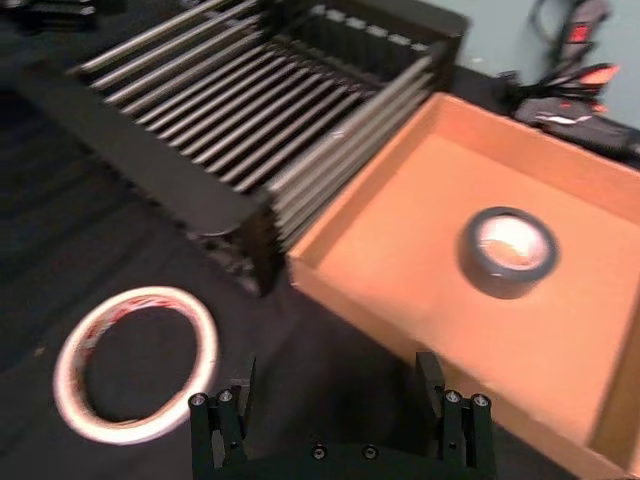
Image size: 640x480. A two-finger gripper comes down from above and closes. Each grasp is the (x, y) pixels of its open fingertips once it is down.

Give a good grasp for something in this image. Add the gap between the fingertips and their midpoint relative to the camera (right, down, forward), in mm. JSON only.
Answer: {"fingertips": [[448, 228], [557, 290]], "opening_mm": 81, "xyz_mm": [124, 8, 273]}

